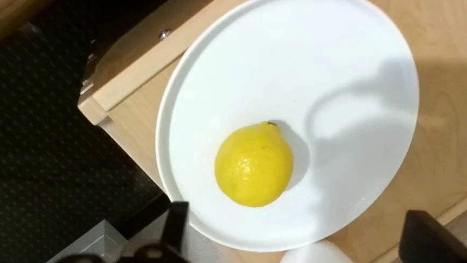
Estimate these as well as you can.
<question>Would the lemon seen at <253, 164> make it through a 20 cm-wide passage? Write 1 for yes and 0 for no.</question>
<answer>1</answer>
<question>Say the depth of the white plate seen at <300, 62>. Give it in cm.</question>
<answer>35 cm</answer>
